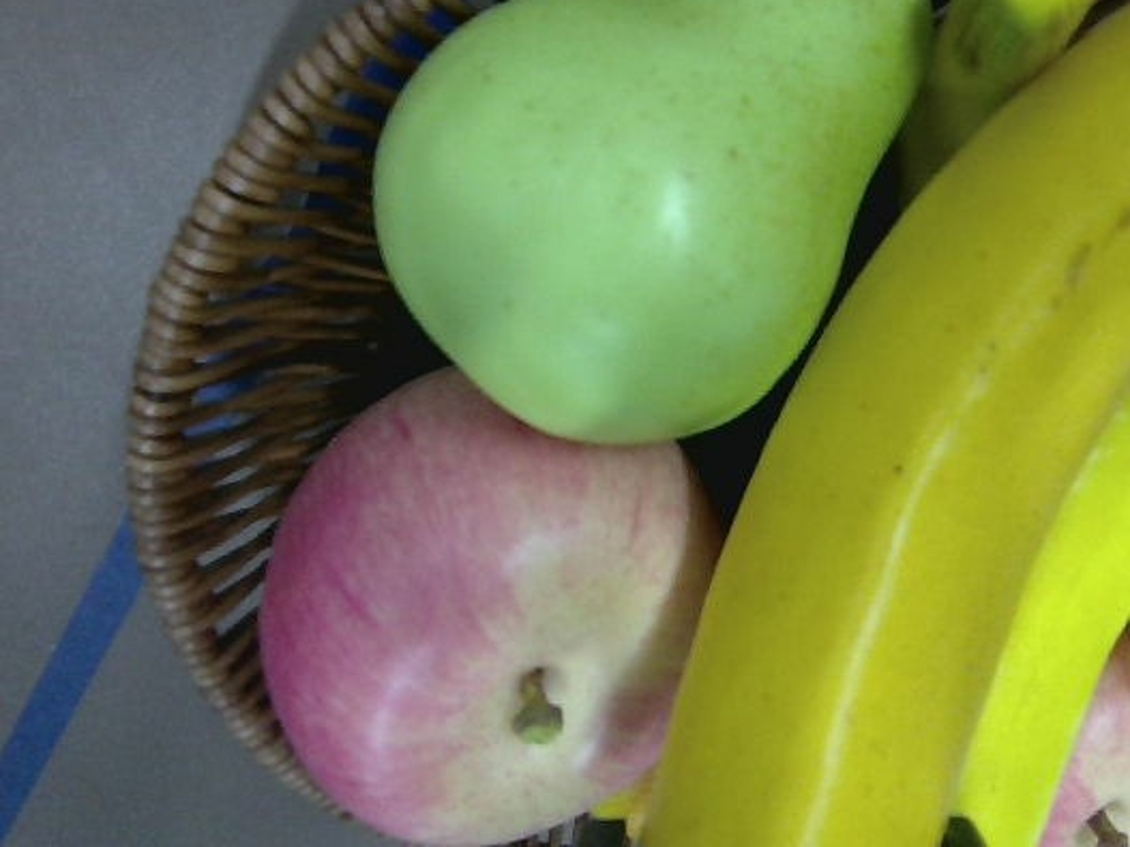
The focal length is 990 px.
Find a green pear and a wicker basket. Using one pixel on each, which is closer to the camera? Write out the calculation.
Green pear: pixel (627, 166), depth ≈ 12.5 cm
Wicker basket: pixel (279, 331), depth ≈ 17.4 cm
Depths: 12.5 < 17.4
Answer: green pear
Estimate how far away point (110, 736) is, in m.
0.236
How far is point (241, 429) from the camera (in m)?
0.181
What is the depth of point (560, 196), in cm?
12.5
